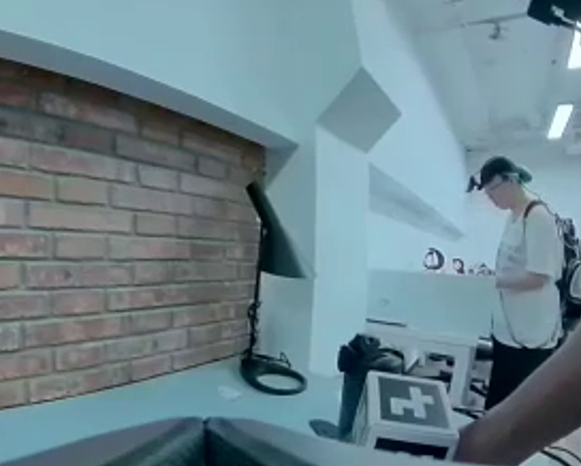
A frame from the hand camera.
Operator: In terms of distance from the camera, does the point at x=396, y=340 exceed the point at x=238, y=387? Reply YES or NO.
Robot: YES
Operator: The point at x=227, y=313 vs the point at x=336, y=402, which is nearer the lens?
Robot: point at x=336, y=402
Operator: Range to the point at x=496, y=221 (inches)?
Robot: 196.6
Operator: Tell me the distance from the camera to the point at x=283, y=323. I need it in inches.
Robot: 38.5
